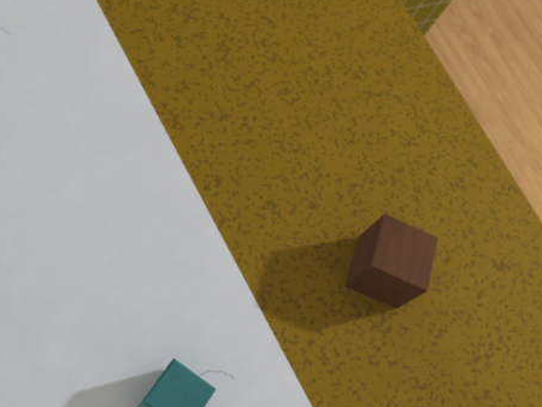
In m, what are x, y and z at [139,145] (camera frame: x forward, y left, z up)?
(0.353, 0.076, 0.034)

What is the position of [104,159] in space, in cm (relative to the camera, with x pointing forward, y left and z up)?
(34.2, 9.3, 2.4)

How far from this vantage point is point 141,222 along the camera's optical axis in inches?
13.09

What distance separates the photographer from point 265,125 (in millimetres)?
390

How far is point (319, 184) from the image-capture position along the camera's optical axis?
1.256 feet

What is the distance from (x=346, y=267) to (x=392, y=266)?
38 millimetres

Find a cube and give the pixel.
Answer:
[176,400]

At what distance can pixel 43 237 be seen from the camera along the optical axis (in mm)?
312

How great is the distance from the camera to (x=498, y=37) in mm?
1755

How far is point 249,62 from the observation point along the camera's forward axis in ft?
1.341

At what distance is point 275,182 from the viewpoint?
14.69 inches

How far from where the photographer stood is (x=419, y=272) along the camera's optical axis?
0.335m
